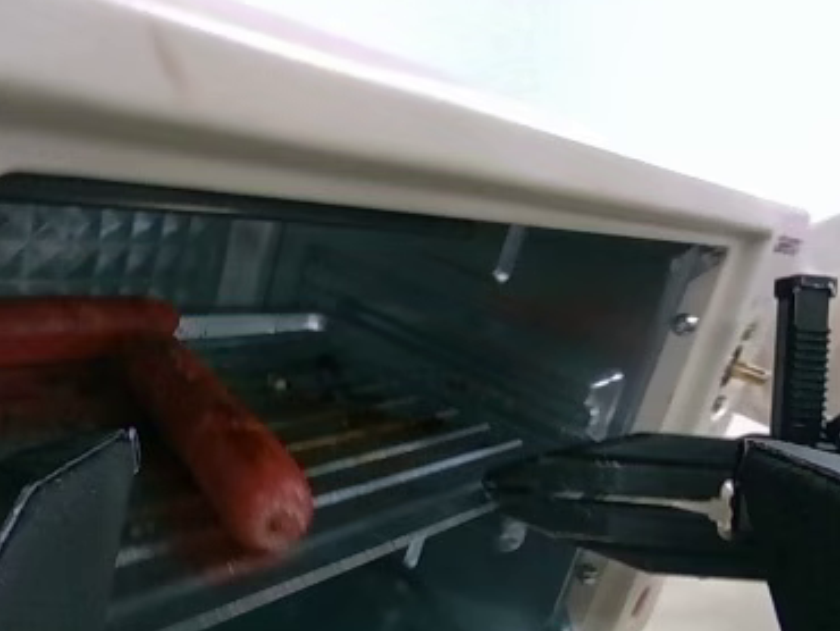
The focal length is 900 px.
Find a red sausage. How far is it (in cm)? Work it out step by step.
Pixel: (244, 470)
Edge pixels: (185, 462), (252, 415)
Apparent span = sqrt((252 - 185)^2 + (462 - 415)^2) = 82 px
Actual span: about 2.2 cm
Depth = focal length * actual span / apparent span = 900 * 2.2 / 82 = 24.1 cm
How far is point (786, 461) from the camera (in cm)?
9.4
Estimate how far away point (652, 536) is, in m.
0.242
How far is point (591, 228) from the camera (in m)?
0.196
